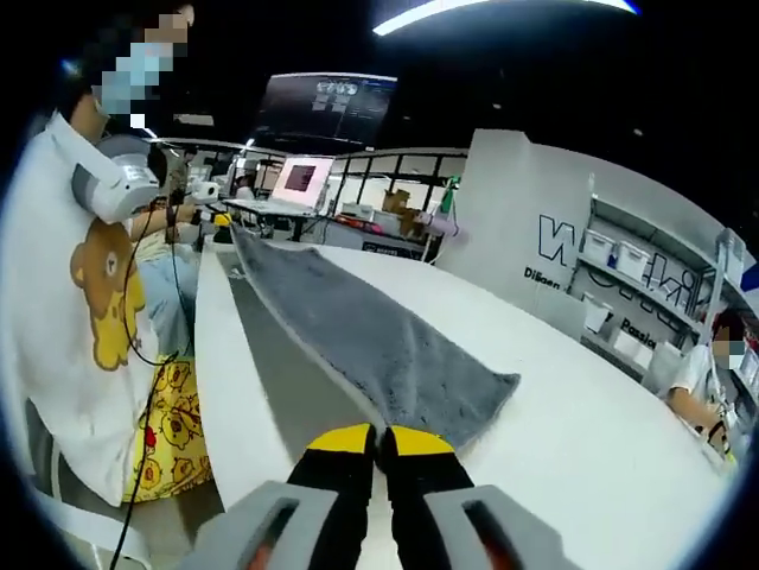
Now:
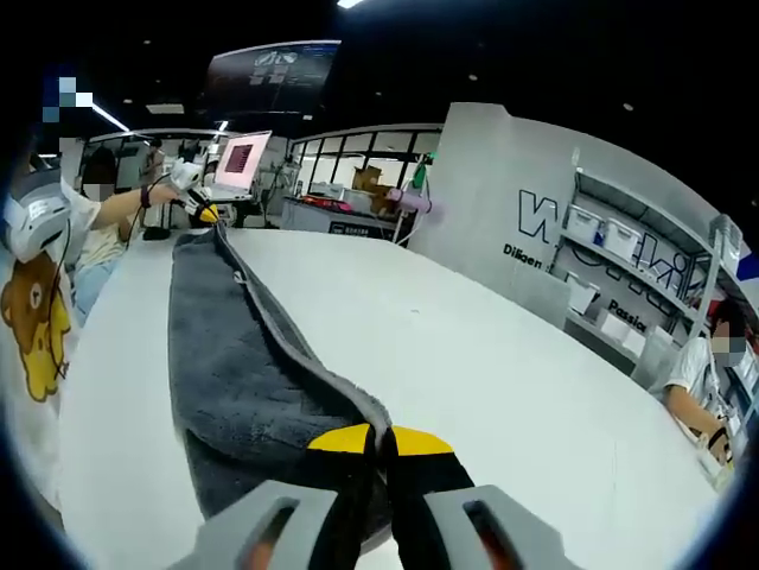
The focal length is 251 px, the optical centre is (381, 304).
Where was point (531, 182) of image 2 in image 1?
[550, 207]
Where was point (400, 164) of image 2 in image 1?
[425, 187]
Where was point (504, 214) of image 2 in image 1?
[525, 238]
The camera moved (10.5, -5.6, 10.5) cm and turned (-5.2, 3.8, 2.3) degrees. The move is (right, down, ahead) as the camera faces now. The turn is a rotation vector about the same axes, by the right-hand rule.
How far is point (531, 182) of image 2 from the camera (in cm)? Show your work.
Match in image 1: (550, 207)
Lens distortion: too large to triangulate
Depth by eye ≈ 198.2 cm
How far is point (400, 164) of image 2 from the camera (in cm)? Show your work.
Match in image 1: (425, 187)
Lens distortion: too large to triangulate
Depth by eye ≈ 354.0 cm
